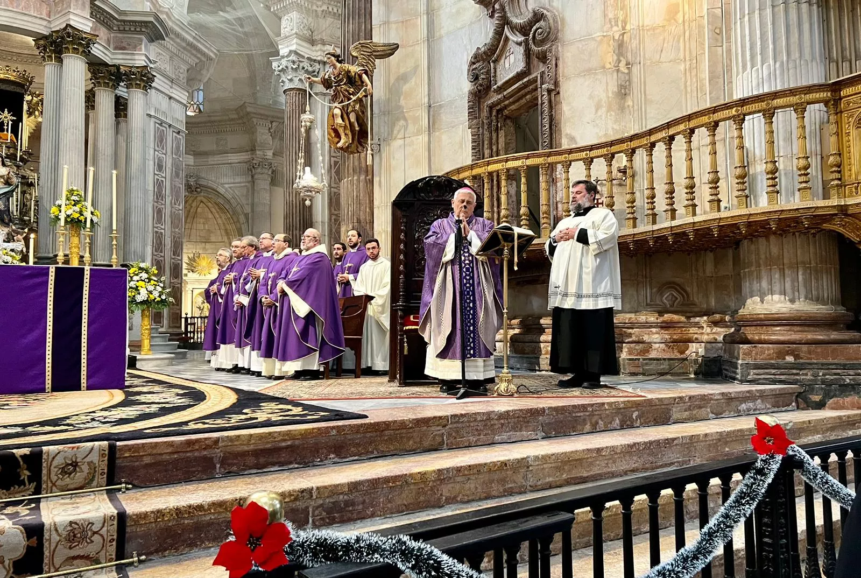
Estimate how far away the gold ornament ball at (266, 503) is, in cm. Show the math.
Edges: (243, 506), (283, 506)
True size ≈ 7.2 cm
Apparent size = 283 - 243 = 40 px
Focal length ≈ 670 px
Depth = focal length × true size / apparent size = 670 × 7.2 / 40 = 120.6 cm
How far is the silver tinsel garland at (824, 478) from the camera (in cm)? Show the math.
Edges: (787, 450), (851, 505)
True size ≈ 30.4 cm
Apparent size = √((851 - 787)² + (505 - 450)²) = 84 px
Depth = focal length × true size / apparent size = 670 × 30.4 / 84 = 242.5 cm
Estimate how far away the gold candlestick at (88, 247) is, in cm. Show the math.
Edges: (88, 229), (86, 266)
True size ≈ 33.6 cm
Apparent size = √((88 - 86)² + (266 - 229)²) = 37 px
Depth = focal length × true size / apparent size = 670 × 33.6 / 37 = 608.4 cm
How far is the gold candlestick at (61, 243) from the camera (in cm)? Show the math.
Edges: (61, 225), (61, 264)
True size ≈ 35.8 cm
Apparent size = 264 - 225 = 39 px
Depth = focal length × true size / apparent size = 670 × 35.8 / 39 = 615.0 cm
